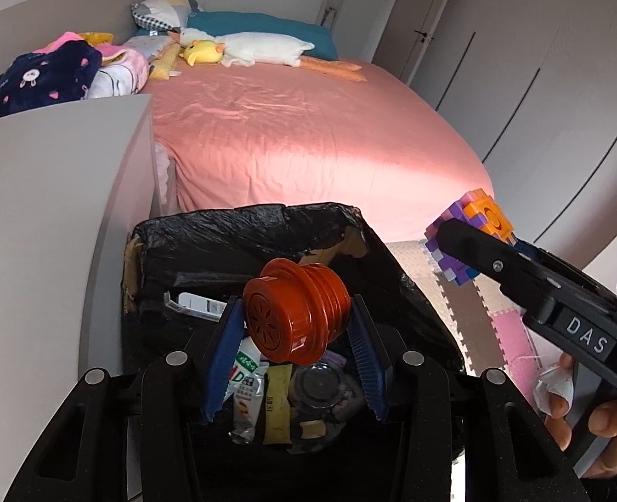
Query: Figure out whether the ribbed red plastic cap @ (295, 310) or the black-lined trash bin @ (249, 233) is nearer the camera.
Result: The ribbed red plastic cap
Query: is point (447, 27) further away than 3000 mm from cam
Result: No
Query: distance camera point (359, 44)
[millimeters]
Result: ~3234 mm
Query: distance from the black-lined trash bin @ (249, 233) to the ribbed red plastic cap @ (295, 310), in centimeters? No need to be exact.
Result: ~28 cm
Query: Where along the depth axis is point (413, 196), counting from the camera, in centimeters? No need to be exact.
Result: ~107 cm
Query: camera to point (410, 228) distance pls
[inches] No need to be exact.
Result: ~48 in
